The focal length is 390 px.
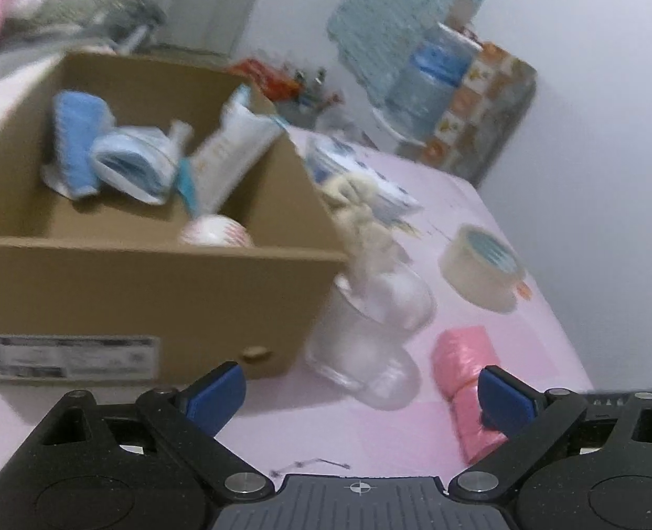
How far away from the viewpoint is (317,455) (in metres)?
0.226

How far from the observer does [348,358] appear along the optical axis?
0.260 meters

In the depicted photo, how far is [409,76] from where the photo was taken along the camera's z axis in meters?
1.216

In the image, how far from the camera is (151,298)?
0.556 ft

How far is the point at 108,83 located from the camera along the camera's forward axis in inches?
13.24

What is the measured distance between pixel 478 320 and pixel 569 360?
0.151 meters

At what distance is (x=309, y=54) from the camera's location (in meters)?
2.517

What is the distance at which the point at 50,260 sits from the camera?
134mm

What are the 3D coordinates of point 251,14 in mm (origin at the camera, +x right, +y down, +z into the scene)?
(-552, -1723, 2288)

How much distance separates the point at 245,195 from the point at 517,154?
1.041 metres

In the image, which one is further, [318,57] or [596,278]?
[318,57]

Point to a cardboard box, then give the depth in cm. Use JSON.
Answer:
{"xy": [141, 293], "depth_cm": 16.5}

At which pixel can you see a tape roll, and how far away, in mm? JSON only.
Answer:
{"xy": [482, 267], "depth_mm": 403}

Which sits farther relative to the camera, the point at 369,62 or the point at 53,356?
the point at 369,62

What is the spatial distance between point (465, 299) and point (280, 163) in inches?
10.34

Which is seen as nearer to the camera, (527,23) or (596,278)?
(596,278)

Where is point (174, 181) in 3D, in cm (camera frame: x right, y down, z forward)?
(-15.6, -8.6, 37.7)

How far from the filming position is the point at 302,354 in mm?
285

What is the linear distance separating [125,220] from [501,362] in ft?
1.265
